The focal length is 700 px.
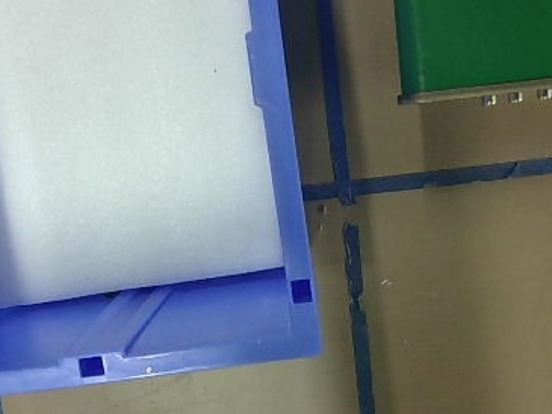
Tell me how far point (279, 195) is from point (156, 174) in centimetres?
12.6

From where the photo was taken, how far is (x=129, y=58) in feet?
1.285

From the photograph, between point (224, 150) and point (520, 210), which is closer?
point (224, 150)

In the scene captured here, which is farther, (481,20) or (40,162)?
(40,162)

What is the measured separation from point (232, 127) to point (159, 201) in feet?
0.193

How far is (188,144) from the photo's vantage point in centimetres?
39.5

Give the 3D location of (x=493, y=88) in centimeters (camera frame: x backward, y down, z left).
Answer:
(-35.2, -5.9, -10.9)

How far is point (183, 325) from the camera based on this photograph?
13.31 inches

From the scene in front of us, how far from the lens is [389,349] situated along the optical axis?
1.445 ft

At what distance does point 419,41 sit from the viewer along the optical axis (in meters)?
0.353

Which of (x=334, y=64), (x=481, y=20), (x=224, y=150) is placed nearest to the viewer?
(x=481, y=20)

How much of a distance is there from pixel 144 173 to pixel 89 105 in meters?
0.048

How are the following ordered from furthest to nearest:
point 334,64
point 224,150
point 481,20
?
point 334,64 → point 224,150 → point 481,20

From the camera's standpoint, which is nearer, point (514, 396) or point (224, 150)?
point (224, 150)

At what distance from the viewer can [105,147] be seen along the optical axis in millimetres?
397

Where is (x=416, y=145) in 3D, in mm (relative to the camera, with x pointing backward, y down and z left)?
(-426, -37, -85)

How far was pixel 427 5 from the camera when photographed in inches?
13.77

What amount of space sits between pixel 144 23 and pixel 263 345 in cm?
19.5

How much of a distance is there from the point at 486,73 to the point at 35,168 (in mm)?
249

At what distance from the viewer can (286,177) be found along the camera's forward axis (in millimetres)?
291

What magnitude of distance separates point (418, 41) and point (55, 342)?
0.233 metres

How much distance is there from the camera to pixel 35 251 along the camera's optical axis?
402mm

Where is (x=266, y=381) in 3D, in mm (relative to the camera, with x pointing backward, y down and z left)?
(-445, 113, 6)
